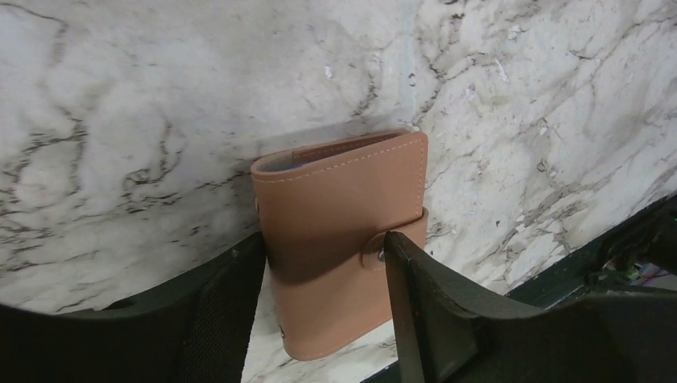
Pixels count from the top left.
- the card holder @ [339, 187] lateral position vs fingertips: 0.6 cm to the right
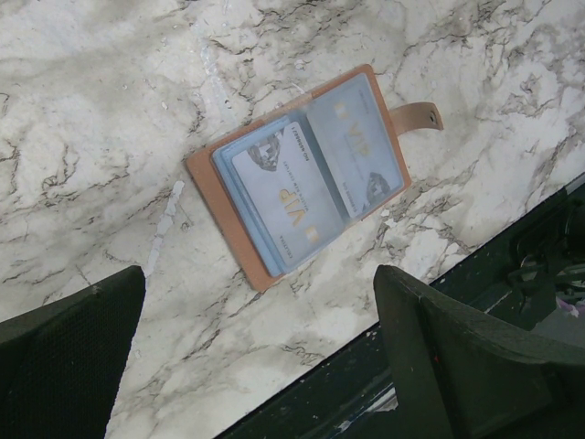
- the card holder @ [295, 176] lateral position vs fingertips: 2.0 cm to the right
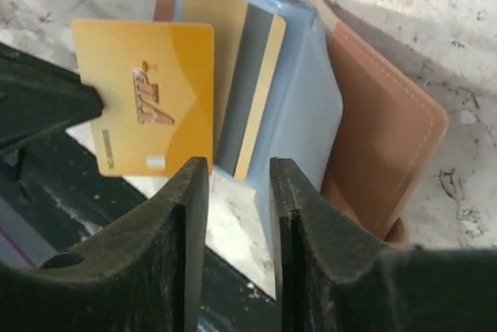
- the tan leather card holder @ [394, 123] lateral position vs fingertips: 4.8 cm to the right
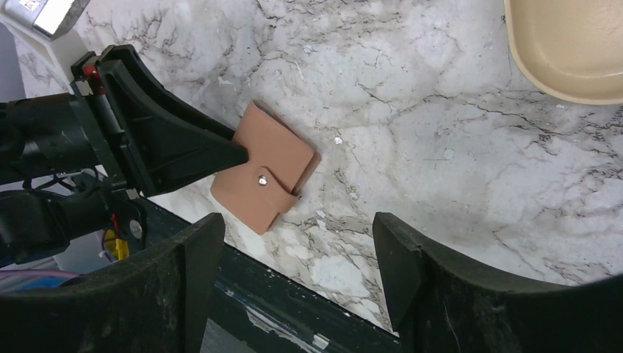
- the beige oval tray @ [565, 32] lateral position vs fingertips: 13.8 cm to the right
